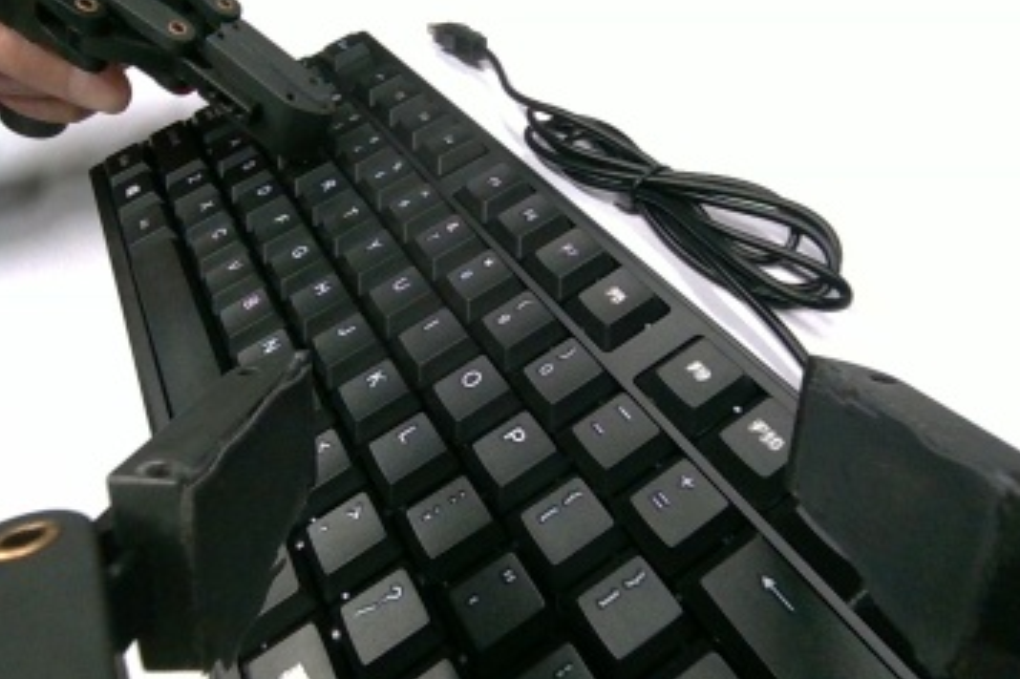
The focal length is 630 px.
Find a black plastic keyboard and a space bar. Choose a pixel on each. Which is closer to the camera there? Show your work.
Black plastic keyboard: at (551, 537), depth ≈ 11.8 cm
Space bar: at (187, 368), depth ≈ 16.8 cm
Compare the depths: 11.8 < 16.8
Answer: black plastic keyboard
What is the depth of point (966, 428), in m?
0.07
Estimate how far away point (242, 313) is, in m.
0.17
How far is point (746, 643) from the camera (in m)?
0.10
